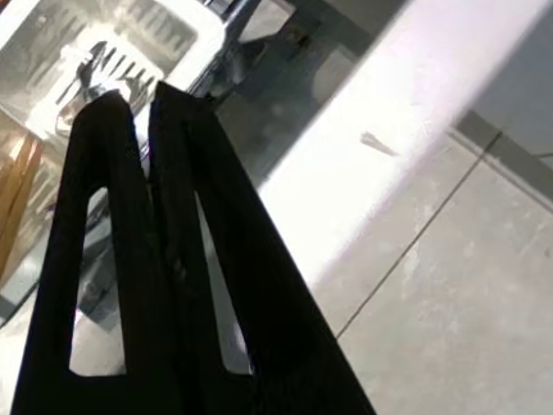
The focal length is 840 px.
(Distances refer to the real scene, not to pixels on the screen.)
Question: For the log: distance between the spot at pixel (x=457, y=402) and the spot at pixel (x=477, y=303)? Roughly is fine. Reply in plain English.
Answer: About 4 inches.

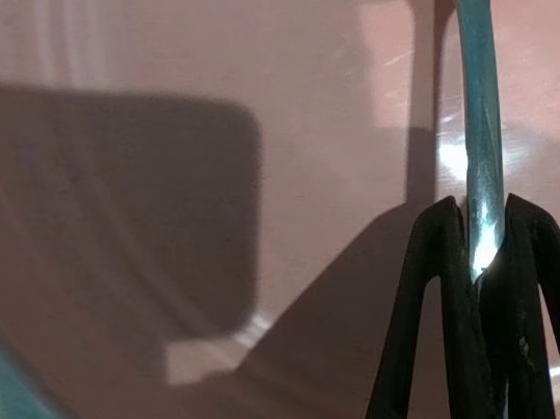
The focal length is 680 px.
Question: For the log: distance between the spot at pixel (x=271, y=417) and the spot at pixel (x=268, y=54)? Roughly is fine. Reply in plain English.
Answer: About 3 inches.

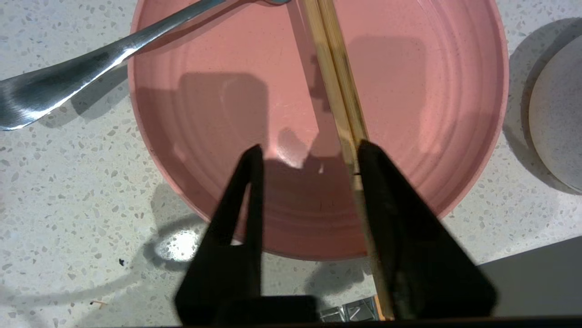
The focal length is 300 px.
Question: For the log: distance between the speckled counter at (x=68, y=182) and the light wooden chopsticks at (x=338, y=90)? Roughly is fine. Reply in plain English.
Answer: About 7 inches.

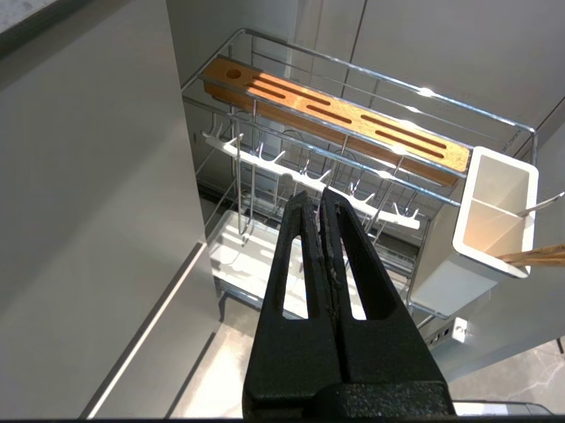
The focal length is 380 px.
Question: For the log: distance between the metal utensil at (x=541, y=204) and the spot at pixel (x=105, y=263)? Roughly is fine. Reply in plain English.
Answer: About 18 inches.

